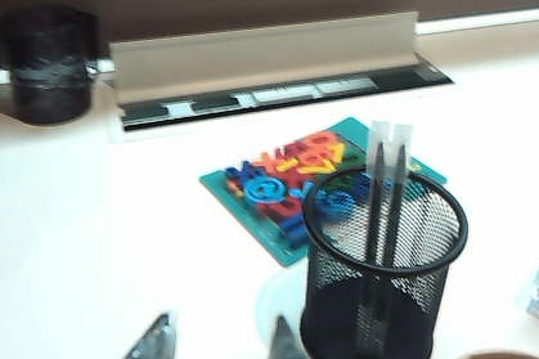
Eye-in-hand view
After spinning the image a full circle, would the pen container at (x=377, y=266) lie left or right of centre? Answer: Right
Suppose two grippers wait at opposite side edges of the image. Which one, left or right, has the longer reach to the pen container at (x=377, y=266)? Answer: Left
